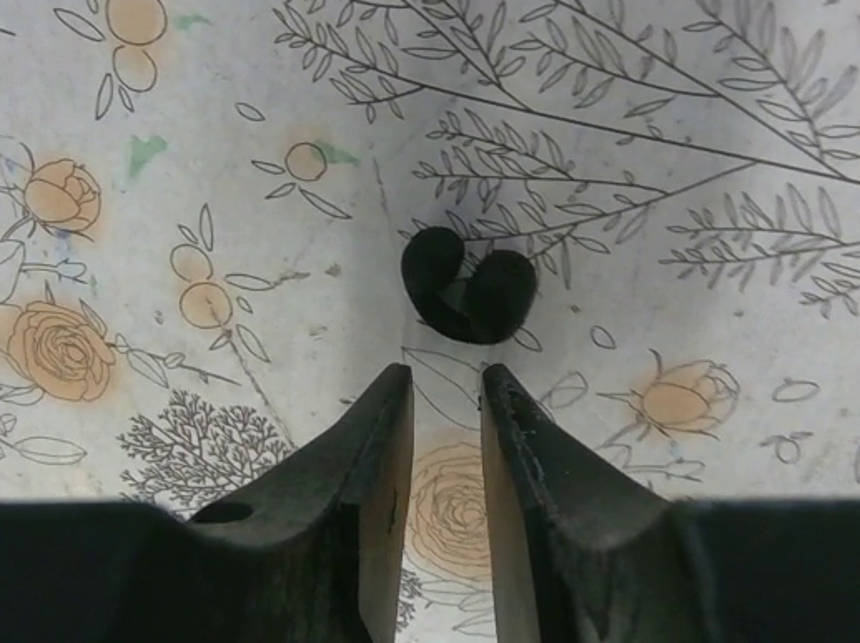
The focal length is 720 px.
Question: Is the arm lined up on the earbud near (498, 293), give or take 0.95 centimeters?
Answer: No.

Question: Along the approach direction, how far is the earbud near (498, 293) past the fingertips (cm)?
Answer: 0.9 centimeters.

